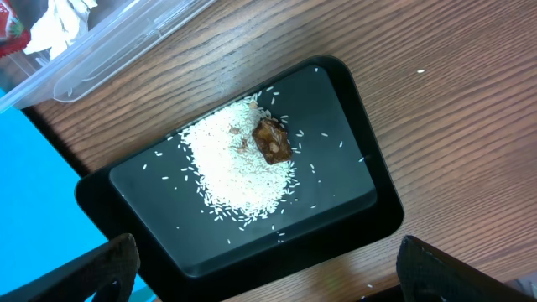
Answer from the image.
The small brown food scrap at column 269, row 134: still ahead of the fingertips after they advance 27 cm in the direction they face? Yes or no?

no

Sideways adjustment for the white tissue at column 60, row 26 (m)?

0.165 m to the left

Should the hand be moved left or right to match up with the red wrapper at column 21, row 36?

left

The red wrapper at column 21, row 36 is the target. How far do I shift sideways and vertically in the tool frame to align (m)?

0.200 m to the left and 0.064 m up

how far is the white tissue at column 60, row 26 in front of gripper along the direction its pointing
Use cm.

16.3 cm

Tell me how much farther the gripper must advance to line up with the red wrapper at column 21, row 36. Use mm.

164 mm

